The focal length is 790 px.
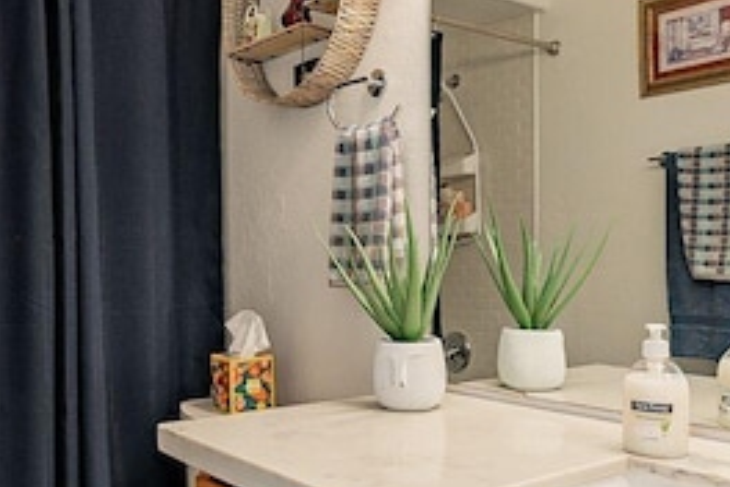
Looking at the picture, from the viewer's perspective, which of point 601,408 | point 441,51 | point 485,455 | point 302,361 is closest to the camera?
point 485,455

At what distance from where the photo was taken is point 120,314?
200 centimetres

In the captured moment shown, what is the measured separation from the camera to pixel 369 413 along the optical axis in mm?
1406

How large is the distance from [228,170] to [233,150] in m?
0.06

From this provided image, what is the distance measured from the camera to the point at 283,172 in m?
2.08

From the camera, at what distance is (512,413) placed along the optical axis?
1398mm

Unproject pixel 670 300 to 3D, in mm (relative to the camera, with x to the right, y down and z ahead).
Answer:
(488, 94, 1322)

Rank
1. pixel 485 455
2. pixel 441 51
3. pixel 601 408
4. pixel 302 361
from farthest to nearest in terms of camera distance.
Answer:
pixel 302 361 → pixel 441 51 → pixel 601 408 → pixel 485 455

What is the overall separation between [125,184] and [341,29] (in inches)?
27.9

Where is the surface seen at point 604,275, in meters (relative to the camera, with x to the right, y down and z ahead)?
(0.41, 0.06, 1.41)

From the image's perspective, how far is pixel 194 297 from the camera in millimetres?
2155

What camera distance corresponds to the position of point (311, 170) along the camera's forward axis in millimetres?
1985

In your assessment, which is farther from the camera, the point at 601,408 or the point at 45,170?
the point at 45,170

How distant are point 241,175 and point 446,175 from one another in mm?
783

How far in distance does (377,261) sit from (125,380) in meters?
0.78

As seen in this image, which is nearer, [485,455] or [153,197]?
[485,455]

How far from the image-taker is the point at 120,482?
6.45 feet

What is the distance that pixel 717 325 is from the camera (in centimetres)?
126

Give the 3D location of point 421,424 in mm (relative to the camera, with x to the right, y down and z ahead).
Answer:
(88, 302, 1309)

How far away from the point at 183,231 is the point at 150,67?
0.45m

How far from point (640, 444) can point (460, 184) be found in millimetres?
696

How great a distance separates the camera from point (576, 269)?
57.0 inches

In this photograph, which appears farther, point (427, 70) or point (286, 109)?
point (286, 109)
